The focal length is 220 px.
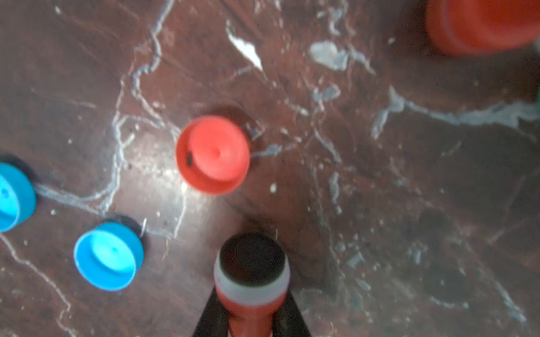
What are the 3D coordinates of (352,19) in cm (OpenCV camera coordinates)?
(2.6, -4.5, 7.3)

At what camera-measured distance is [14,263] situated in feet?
0.325

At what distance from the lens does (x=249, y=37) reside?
73 mm

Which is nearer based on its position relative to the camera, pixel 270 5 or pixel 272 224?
pixel 270 5

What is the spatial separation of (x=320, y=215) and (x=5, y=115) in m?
0.132

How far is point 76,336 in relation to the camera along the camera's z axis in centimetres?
11.1

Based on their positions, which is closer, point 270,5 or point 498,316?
point 270,5

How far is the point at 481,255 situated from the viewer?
0.317ft

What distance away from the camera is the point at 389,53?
76mm

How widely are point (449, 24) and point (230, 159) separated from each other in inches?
2.92

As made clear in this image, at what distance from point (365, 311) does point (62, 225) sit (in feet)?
0.457

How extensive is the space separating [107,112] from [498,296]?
0.170 metres

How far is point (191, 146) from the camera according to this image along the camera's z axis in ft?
0.265

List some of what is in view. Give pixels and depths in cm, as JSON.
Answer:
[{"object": "red stamp", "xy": [251, 281], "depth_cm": 7.1}, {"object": "loose red cap", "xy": [213, 154], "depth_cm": 8.2}]

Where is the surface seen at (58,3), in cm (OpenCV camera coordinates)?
(-7.4, -5.4, 6.9)

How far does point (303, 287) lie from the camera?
4.00 inches

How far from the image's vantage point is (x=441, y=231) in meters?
0.094
